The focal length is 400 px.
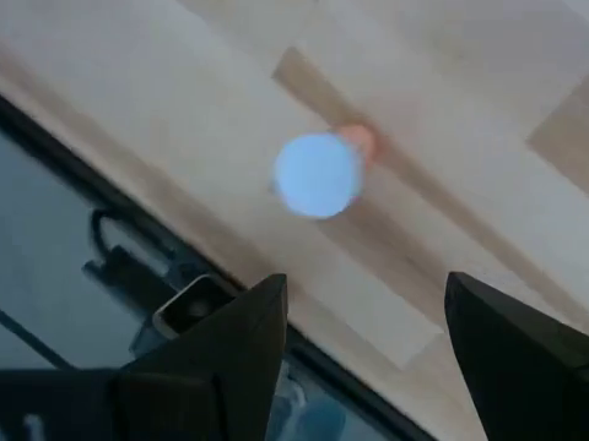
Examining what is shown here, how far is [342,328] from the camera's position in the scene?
205 mm

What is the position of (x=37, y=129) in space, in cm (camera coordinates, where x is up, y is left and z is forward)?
(5.0, 13.9, 22.7)

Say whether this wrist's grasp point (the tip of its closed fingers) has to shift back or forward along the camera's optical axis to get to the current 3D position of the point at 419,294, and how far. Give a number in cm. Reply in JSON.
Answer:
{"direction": "forward", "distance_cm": 7.7}

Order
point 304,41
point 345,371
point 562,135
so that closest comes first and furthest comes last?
point 562,135 < point 304,41 < point 345,371

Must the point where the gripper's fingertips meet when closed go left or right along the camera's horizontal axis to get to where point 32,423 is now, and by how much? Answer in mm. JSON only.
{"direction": "left", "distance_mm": 44}

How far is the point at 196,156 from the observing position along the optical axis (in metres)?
0.199

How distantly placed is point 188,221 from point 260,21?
0.104 metres

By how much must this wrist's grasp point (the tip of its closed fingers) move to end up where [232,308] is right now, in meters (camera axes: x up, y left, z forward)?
(0.001, 0.033, -0.024)

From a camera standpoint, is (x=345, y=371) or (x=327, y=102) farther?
(x=345, y=371)

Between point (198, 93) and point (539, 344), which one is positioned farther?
point (198, 93)

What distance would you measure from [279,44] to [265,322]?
0.421 feet

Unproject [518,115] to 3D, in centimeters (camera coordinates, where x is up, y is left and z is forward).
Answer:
(4.1, -8.7, 14.7)

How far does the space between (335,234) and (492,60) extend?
0.322 ft

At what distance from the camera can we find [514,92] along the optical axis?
0.145 m

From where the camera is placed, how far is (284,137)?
0.181 m

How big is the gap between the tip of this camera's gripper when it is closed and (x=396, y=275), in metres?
0.083

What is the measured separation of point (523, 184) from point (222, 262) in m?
0.149

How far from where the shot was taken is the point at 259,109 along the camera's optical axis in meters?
0.181

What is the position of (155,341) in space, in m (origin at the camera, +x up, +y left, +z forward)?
(-0.051, 0.058, 0.173)

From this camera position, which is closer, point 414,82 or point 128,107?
point 414,82

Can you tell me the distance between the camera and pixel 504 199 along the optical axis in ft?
0.521

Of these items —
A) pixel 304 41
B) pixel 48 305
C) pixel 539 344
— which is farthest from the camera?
pixel 48 305

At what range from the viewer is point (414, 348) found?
19.5 centimetres

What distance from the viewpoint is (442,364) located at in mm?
192

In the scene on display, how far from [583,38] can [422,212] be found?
0.087 m

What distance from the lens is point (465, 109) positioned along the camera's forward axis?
0.501ft

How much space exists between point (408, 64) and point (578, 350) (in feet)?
0.415
